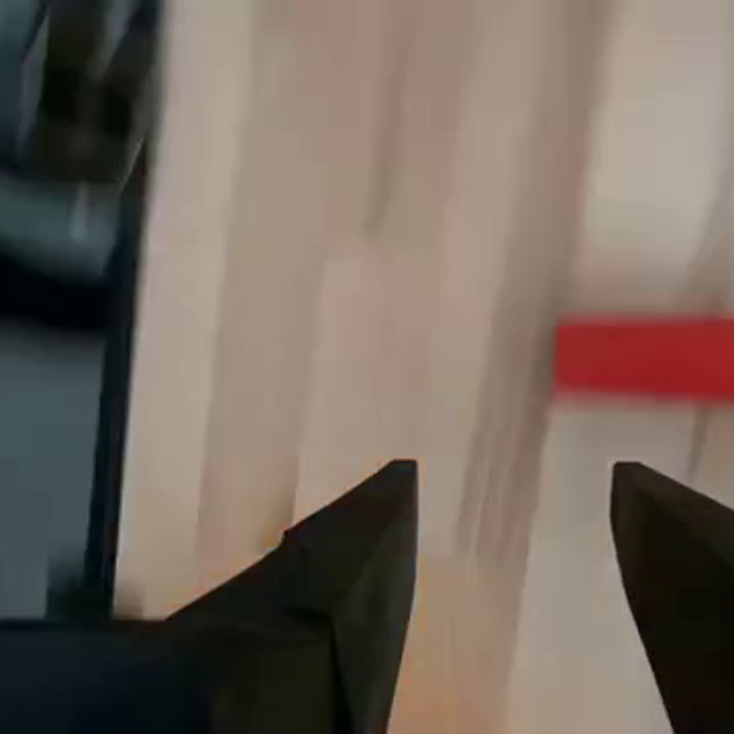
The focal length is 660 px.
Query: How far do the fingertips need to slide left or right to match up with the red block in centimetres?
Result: 5.4 cm right
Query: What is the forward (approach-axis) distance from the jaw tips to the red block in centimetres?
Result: approximately 7.8 cm
